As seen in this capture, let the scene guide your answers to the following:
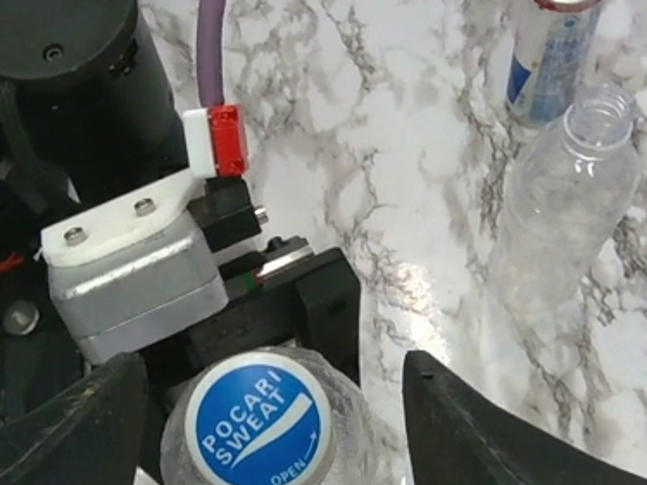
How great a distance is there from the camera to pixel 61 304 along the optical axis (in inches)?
6.49

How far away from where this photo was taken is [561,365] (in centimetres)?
47.2

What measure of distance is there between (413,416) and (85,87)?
0.147m

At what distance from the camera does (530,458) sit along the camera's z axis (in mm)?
85

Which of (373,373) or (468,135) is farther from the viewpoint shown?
(468,135)

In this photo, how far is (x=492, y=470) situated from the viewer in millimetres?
82

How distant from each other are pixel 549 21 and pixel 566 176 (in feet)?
0.527

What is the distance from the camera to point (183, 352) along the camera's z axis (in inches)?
10.00

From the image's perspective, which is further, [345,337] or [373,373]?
[373,373]

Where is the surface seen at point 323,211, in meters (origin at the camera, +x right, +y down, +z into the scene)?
(0.000, -0.025, 0.552)

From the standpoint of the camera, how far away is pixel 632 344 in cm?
47.3

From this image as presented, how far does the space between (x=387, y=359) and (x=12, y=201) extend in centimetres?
28.5

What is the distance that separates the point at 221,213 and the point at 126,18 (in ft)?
0.257

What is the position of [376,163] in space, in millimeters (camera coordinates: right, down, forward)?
(44, -65, 566)

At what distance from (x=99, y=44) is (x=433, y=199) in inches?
14.61

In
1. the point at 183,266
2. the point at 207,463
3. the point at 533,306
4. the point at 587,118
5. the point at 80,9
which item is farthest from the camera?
the point at 533,306

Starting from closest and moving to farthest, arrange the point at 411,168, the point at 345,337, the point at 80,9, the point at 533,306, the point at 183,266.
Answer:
the point at 183,266
the point at 80,9
the point at 345,337
the point at 533,306
the point at 411,168

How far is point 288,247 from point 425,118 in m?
0.368

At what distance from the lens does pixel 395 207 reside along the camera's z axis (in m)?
0.545

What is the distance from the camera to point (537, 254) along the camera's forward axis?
40.2cm

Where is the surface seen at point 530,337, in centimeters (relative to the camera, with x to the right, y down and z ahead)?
(14.7, 6.8, 48.4)

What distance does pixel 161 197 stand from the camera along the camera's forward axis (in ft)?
0.607

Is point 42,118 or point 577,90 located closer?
point 42,118
